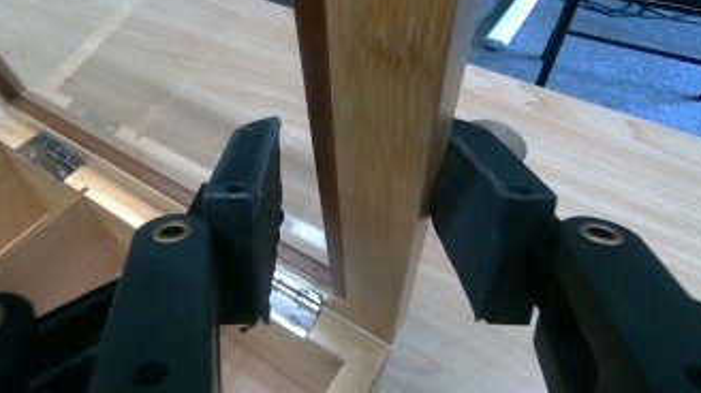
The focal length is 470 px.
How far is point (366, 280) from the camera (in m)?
0.13
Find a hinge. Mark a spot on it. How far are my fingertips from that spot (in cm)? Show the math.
Where the fingertips would meet: pixel (348, 163), depth ~ 11.2 cm
Hinge: pixel (293, 300), depth ~ 17.3 cm
Forward = object depth - fingertip depth = 17.3 - 11.2 = 6.1 cm
Right of the fingertips ~ -1.5 cm
Down from the fingertips ~ 5.4 cm
Straight-line distance = sqrt(forward**2 + right**2 + down**2) = sqrt(6.1**2 + (-1.5)**2 + 5.4**2) = 8.3 cm
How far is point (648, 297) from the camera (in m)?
0.06
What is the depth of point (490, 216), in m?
0.07
